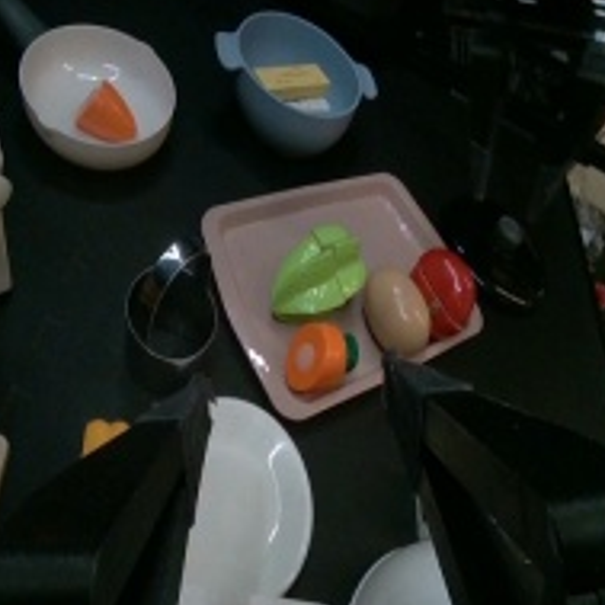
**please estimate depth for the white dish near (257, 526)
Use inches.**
12.3

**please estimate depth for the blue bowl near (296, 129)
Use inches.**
18.8

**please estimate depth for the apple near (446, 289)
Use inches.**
17.1

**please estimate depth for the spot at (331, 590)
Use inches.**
12.5

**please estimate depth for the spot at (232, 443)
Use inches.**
13.1

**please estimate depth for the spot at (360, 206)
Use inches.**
20.1

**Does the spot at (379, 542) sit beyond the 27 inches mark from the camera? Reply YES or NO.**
NO

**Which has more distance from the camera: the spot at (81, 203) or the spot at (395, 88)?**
spot at (395, 88)

